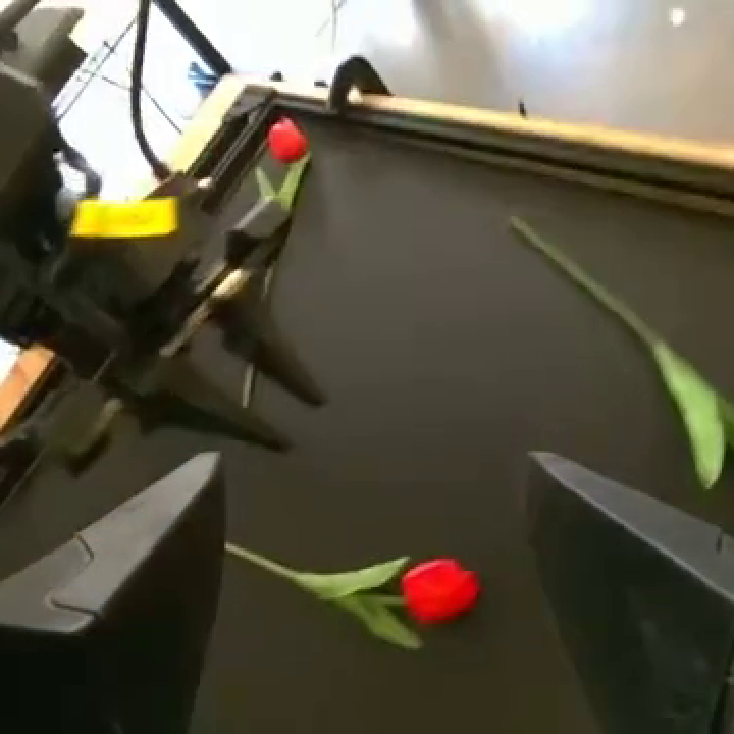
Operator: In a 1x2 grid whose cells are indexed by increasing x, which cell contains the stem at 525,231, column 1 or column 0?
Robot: column 1
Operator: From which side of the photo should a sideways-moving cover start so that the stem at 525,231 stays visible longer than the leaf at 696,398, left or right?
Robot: right
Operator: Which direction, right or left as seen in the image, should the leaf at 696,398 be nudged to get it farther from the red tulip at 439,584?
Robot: right
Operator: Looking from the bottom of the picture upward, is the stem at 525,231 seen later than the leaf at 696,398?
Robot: yes
